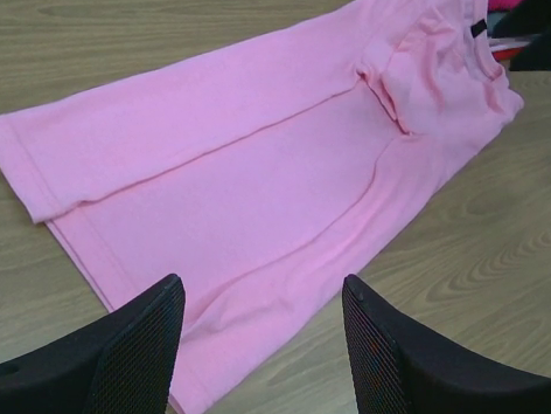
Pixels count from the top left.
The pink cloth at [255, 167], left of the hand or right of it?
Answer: left
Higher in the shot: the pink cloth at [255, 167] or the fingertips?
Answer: the pink cloth at [255, 167]
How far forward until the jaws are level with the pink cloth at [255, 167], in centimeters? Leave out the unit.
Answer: 24.2
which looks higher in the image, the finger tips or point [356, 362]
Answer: the finger tips
